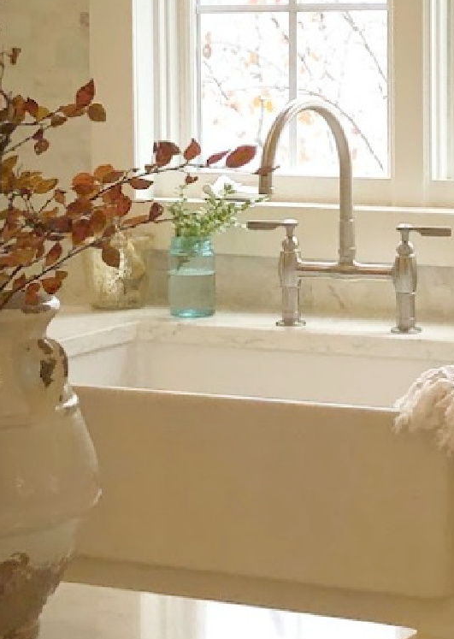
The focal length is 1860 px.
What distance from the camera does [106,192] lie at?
4.99 ft

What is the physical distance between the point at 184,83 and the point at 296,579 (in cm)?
125

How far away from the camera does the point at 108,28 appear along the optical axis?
11.9ft

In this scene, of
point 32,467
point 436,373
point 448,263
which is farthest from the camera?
point 448,263

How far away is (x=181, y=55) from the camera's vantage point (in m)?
3.74

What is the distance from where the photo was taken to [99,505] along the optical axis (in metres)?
3.03

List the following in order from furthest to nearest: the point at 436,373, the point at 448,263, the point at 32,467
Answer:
1. the point at 448,263
2. the point at 436,373
3. the point at 32,467

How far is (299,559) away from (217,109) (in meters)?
1.16

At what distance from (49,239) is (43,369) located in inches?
4.5

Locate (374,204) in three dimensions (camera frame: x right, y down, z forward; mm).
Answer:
(285, -220, 3565)

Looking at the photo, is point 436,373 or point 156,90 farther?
point 156,90

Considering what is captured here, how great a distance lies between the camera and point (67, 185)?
3.81 meters

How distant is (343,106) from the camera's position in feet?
11.8

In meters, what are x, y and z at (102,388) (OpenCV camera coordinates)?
(-0.20, 0.11, 3.01)

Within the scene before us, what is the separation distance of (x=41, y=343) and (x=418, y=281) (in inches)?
78.4

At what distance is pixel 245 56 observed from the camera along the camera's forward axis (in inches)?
145

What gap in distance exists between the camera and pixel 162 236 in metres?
3.69

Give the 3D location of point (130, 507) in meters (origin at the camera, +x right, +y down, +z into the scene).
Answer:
(-0.15, 0.30, 3.00)

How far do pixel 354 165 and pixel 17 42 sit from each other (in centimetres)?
74

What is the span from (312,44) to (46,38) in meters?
0.54

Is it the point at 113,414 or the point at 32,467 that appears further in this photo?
the point at 113,414

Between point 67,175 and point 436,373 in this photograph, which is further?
point 67,175

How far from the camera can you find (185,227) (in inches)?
137
